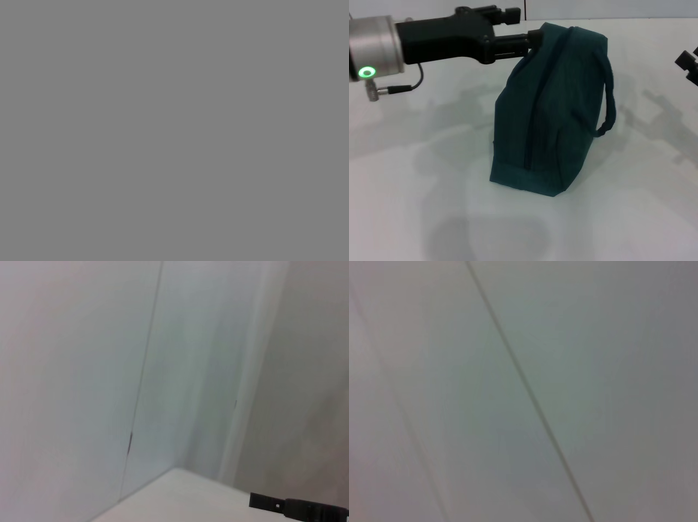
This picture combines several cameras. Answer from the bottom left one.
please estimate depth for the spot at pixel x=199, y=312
29.2 in.
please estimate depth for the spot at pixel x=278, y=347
57.5 in.
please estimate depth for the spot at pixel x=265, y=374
58.4 in.
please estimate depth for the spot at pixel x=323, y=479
56.5 in.
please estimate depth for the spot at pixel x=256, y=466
60.3 in.
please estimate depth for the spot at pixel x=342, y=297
53.9 in.
